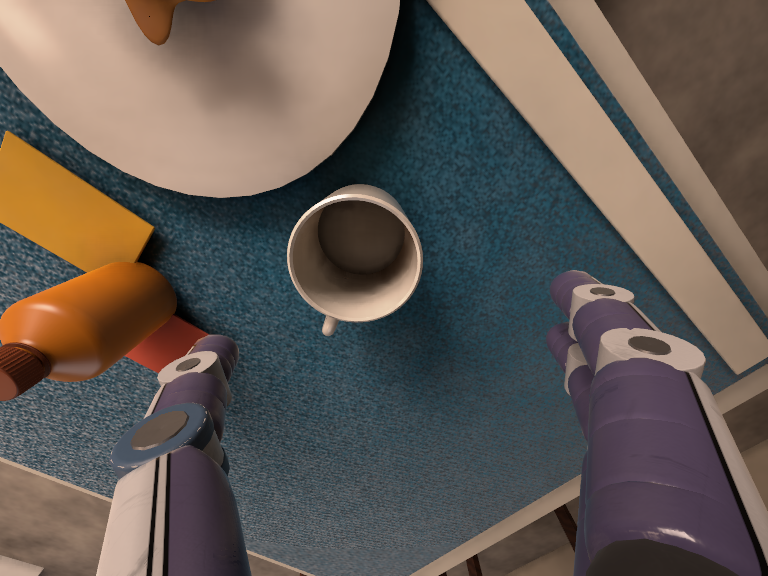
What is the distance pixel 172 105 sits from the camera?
23.3cm

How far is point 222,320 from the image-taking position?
0.34 meters

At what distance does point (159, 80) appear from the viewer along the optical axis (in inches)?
8.90

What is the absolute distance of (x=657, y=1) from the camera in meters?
0.84

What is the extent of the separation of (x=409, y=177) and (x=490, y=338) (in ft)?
0.70

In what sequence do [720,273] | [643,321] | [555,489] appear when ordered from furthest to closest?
1. [555,489]
2. [720,273]
3. [643,321]

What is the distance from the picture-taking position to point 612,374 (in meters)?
0.06

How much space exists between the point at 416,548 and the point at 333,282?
0.58 metres

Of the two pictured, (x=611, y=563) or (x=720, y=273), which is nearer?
(x=611, y=563)

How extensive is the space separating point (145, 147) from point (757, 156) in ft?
5.60

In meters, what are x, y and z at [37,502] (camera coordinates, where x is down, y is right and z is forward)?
(1.243, -2.009, 1.712)

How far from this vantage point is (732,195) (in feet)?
3.51

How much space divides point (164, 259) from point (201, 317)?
0.07 metres

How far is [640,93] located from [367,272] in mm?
300

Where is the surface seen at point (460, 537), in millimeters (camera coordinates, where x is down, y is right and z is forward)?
(460, 141, 544)

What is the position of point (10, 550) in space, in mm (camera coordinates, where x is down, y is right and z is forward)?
(1697, -2414, 1909)

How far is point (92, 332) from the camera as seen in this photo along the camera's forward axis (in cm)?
23.4

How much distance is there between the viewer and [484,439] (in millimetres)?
437

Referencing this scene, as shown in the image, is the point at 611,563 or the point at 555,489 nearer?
the point at 611,563

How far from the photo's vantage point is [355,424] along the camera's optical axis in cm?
41.9

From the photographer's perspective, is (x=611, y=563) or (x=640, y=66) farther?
(x=640, y=66)

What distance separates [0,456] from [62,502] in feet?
6.86

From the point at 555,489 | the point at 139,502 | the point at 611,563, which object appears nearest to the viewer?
the point at 611,563
